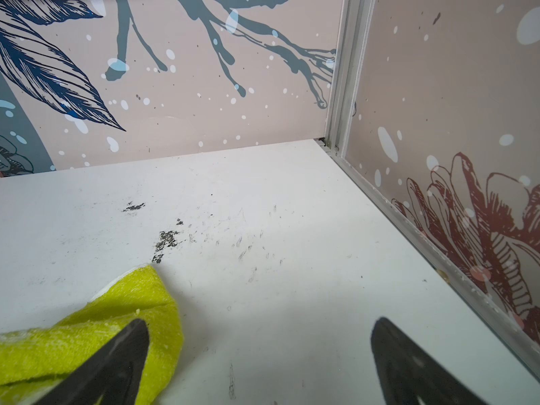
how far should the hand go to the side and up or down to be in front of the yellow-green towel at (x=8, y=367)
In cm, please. left by 12.5 / down by 3.2
